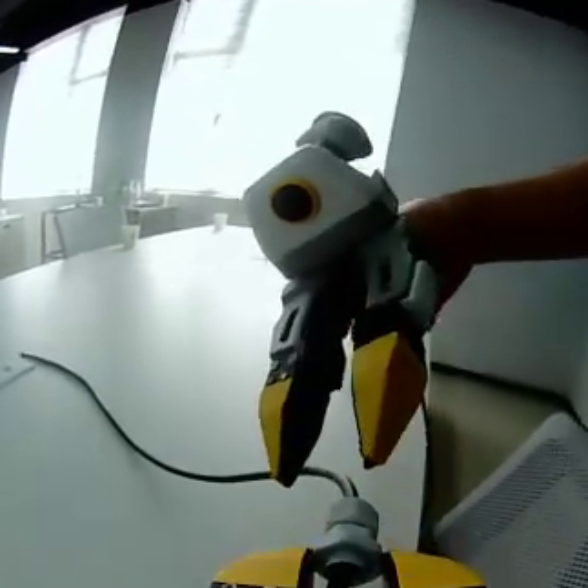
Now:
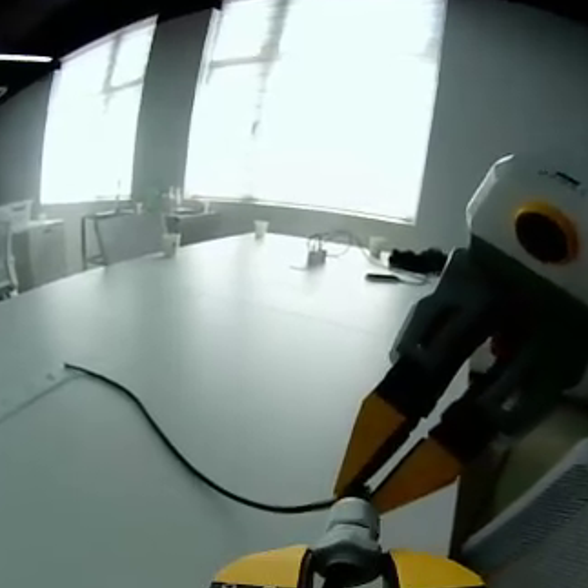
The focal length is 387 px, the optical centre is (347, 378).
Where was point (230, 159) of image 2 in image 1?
[191, 151]
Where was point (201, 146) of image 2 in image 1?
[162, 138]
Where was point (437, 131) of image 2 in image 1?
[400, 123]
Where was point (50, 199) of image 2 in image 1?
[11, 194]
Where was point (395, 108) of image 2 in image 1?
[359, 99]
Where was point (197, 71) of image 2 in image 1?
[162, 63]
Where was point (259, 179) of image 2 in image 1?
[218, 171]
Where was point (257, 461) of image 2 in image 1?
[214, 447]
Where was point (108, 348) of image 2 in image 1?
[65, 338]
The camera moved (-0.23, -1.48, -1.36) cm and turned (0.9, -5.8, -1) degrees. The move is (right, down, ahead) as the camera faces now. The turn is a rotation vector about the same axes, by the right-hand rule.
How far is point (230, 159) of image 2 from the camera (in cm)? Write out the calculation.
Same point in image 1: (191, 151)
Lens distortion: too large to triangulate
Depth by eye ≈ 259.2 cm
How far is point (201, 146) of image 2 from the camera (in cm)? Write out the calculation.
Same point in image 1: (162, 138)
Lens distortion: too large to triangulate
Depth by eye ≈ 260.4 cm
